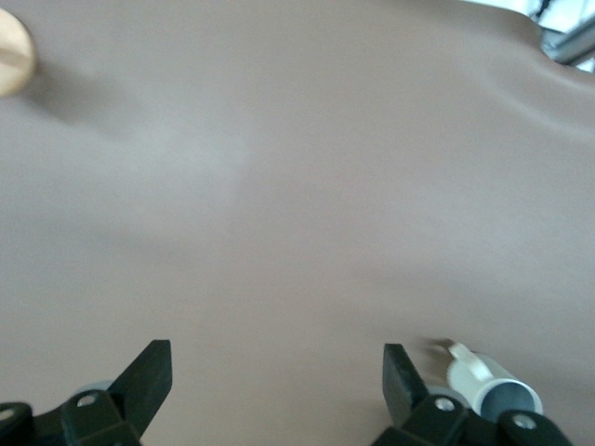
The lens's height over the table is 545 mm.
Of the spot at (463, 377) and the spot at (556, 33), the spot at (463, 377) is higher.
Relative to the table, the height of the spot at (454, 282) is 0 mm.
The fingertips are 384 mm off the table.
